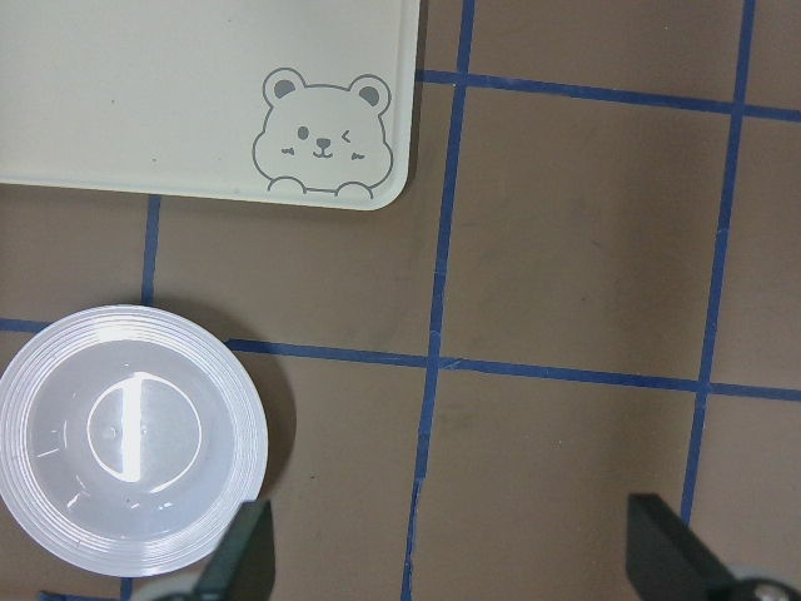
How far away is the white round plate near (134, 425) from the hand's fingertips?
16.4in
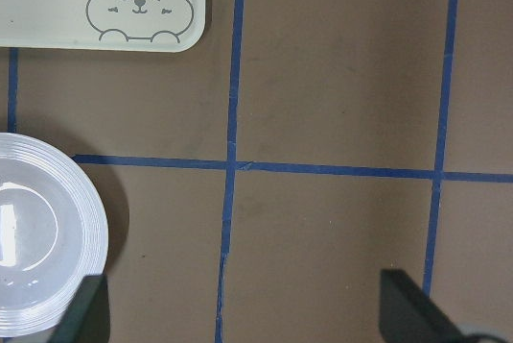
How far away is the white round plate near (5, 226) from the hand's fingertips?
16.6in
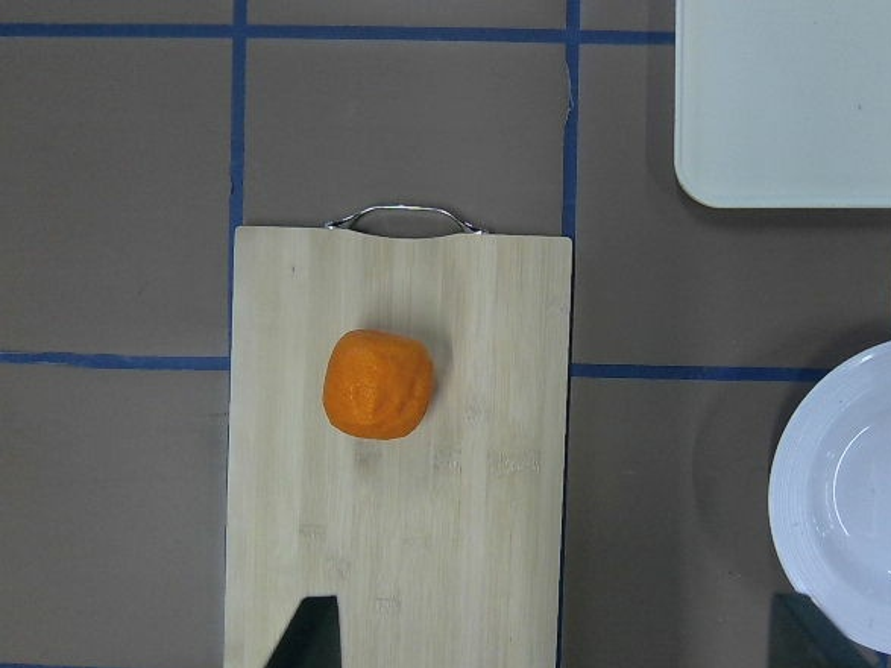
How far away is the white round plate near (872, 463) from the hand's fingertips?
17.3in
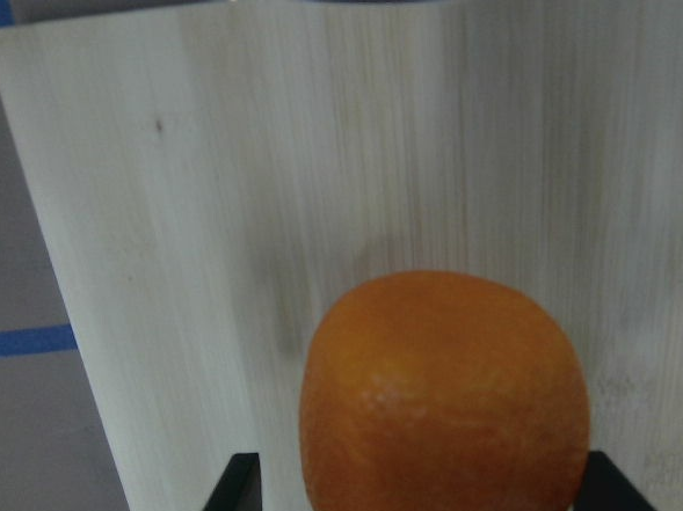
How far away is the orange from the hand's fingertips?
2.2in
